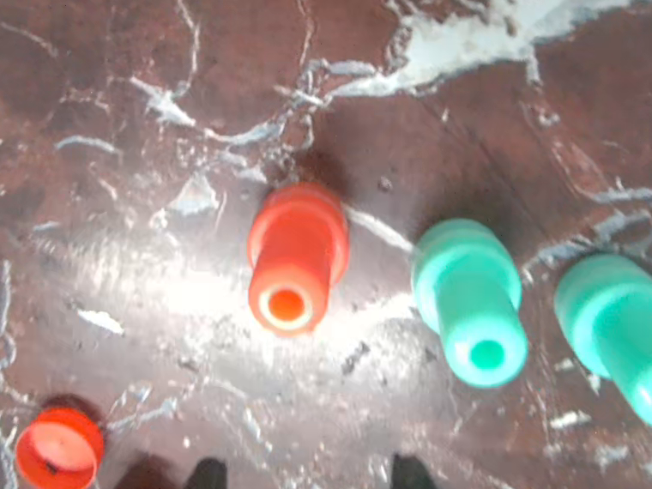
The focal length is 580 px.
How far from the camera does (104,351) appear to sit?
0.183 metres

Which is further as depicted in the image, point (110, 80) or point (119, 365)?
point (119, 365)

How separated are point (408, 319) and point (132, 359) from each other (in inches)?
3.38

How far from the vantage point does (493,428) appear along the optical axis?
0.188m

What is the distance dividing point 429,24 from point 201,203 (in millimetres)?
77

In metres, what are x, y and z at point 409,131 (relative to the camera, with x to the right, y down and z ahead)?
(0.022, -0.028, 0.151)

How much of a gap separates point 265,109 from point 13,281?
0.093 m

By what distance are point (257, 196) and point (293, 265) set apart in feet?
0.127

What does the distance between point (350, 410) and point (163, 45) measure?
11.6 cm

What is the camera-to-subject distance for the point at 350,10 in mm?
139

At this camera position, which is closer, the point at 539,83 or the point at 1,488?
the point at 539,83

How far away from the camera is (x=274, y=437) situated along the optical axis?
193 millimetres

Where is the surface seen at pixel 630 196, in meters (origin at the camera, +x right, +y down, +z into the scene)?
(0.080, -0.013, 0.156)

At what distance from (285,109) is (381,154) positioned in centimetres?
2.8

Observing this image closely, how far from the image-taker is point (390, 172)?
15.6 centimetres

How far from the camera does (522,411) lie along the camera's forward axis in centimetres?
18.5

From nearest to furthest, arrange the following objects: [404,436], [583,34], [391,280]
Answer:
[583,34], [391,280], [404,436]

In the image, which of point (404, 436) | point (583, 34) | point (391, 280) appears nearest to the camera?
point (583, 34)

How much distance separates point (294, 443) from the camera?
0.635 ft

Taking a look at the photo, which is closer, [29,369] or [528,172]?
[528,172]

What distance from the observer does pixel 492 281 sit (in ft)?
0.463

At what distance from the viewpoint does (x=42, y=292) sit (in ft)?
0.578

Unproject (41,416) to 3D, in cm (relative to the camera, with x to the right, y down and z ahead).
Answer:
(-9.2, 5.0, 19.1)
